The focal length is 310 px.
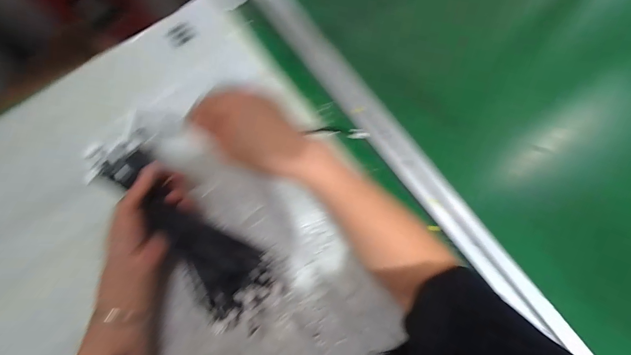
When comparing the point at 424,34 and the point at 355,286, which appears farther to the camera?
the point at 424,34

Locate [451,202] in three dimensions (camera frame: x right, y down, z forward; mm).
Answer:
(184, 34, 423)

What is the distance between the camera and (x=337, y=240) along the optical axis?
15.62 inches

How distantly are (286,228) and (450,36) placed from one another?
430 millimetres

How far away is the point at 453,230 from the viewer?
40.5 cm

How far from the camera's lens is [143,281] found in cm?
34.3

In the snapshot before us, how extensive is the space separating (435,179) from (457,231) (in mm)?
76

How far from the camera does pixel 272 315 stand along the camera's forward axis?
0.370 metres

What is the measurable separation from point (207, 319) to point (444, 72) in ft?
1.765

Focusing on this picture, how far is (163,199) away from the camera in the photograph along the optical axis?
0.355 m

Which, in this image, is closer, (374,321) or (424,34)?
(374,321)

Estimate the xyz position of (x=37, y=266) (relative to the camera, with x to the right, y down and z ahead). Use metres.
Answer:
(-0.351, 0.112, 0.392)

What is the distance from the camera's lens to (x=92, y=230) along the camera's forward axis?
1.377ft

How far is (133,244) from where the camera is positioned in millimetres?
338

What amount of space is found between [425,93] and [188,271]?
483 millimetres

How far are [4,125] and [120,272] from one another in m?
0.324

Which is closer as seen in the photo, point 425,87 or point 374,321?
point 374,321

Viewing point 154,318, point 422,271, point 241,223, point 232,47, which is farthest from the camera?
point 232,47

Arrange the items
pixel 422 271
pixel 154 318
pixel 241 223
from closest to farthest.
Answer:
pixel 422 271 < pixel 154 318 < pixel 241 223

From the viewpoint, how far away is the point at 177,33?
19.73 inches

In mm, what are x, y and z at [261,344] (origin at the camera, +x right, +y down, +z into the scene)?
(-63, 194, 363)

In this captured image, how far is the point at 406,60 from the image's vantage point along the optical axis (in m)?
0.544

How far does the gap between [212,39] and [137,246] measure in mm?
345
